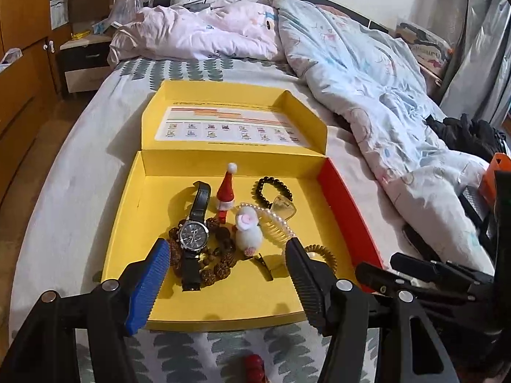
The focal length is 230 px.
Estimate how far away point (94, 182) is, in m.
0.33
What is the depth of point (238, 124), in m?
0.44
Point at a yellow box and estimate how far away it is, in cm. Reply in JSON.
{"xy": [158, 194], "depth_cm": 34.6}
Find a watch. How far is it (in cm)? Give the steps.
Position in the image: (193, 233)
Endpoints: (178, 234), (208, 238)
Span in the image = sqrt((208 - 178)^2 + (238 - 234)^2) = 30 px
Physical span ≈ 3.7 cm
Depth = focal length * physical span / span in the image = 230 * 3.7 / 30 = 28.4 cm
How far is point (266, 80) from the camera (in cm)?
69.4
